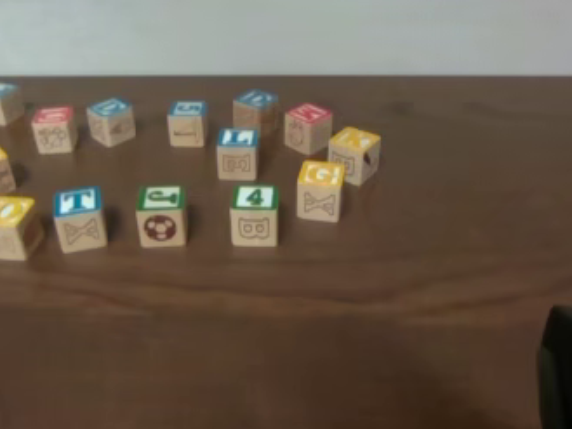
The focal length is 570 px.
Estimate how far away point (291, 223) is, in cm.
39.6
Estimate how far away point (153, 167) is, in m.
0.465
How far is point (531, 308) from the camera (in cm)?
32.2
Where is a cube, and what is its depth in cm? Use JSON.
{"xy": [256, 197], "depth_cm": 37.2}
